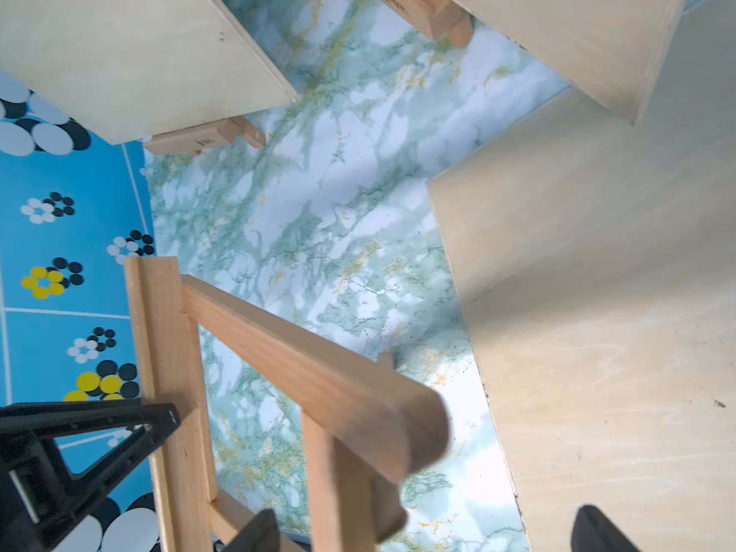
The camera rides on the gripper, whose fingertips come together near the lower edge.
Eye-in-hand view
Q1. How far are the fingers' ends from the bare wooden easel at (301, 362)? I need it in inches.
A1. 2.2 inches.

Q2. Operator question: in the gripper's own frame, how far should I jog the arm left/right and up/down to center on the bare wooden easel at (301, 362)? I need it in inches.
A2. Left 1.4 inches, up 1.0 inches.

